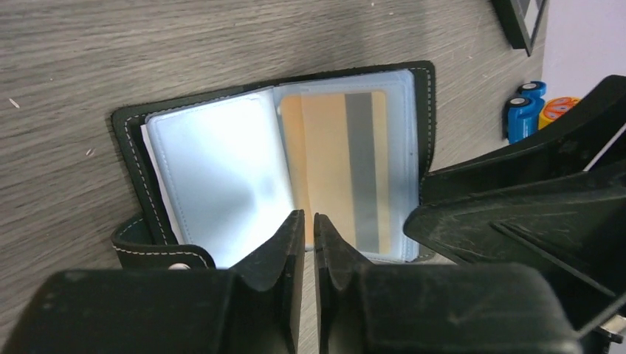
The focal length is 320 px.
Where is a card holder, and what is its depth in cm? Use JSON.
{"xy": [129, 116], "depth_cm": 12.3}
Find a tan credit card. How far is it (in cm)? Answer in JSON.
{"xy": [333, 122], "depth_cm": 15.6}
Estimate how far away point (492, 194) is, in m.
0.133
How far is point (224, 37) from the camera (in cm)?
14.5
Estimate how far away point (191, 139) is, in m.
0.135
